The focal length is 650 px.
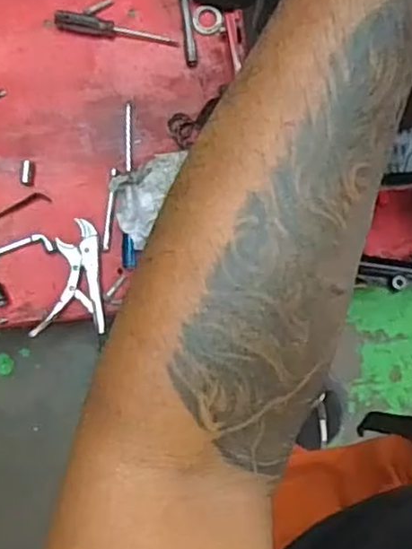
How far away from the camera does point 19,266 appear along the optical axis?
114.5 cm

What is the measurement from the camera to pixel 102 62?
1152 mm

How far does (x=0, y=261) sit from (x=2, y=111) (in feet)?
0.859

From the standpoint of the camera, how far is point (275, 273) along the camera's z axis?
0.711 feet

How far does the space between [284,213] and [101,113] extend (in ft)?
3.283

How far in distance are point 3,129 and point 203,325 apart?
3.408ft

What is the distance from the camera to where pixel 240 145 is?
229 millimetres

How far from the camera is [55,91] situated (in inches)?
45.32

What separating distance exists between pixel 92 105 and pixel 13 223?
0.820 feet

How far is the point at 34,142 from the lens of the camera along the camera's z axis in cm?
115.2

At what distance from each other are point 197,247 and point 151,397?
5.3 centimetres

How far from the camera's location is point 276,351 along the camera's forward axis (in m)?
0.220

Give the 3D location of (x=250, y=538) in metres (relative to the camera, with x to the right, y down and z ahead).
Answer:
(0.015, 0.089, 0.212)

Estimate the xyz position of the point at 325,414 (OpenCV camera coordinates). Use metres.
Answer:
(0.228, 0.271, 1.235)

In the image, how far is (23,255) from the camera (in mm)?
1146

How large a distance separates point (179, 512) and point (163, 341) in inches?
2.18

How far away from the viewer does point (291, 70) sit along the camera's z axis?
0.228 m

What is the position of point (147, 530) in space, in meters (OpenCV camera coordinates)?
(-0.018, 0.079, 0.196)
